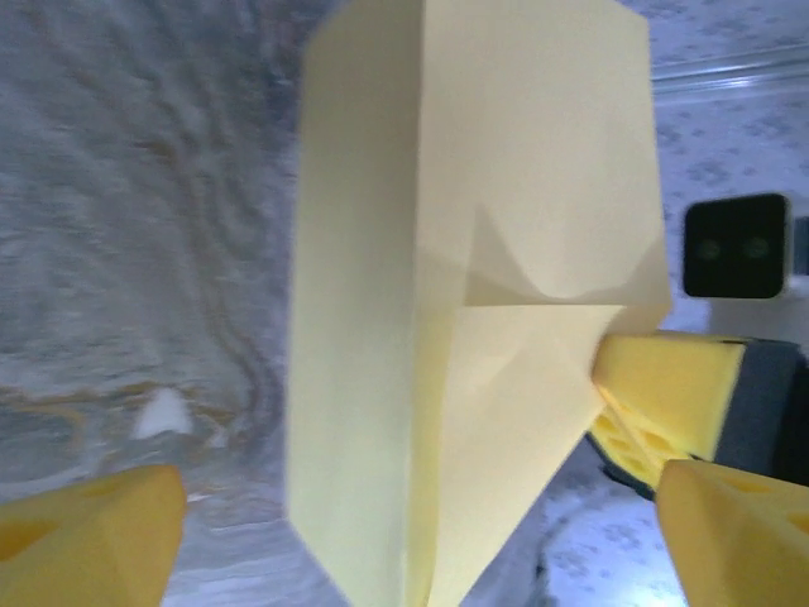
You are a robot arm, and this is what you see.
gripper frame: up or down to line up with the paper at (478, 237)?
up
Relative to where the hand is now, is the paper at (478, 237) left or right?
right
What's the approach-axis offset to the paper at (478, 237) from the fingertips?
2.1 inches
